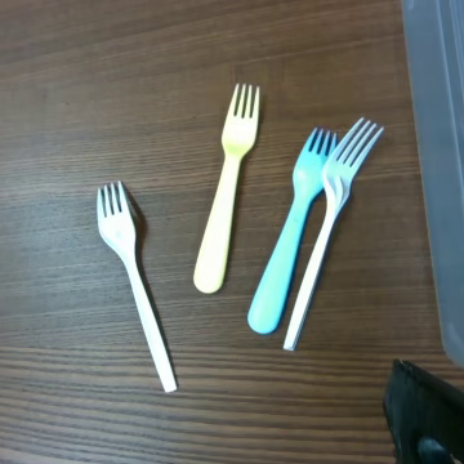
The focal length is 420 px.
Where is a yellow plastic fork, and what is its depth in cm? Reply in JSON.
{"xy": [240, 130], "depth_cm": 32.4}
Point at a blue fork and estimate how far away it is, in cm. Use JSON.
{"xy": [273, 285], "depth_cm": 30.3}
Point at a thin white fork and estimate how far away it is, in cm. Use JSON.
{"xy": [116, 226], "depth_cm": 32.2}
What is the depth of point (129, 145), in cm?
34.5
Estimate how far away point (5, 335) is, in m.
0.342
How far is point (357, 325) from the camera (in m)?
0.294
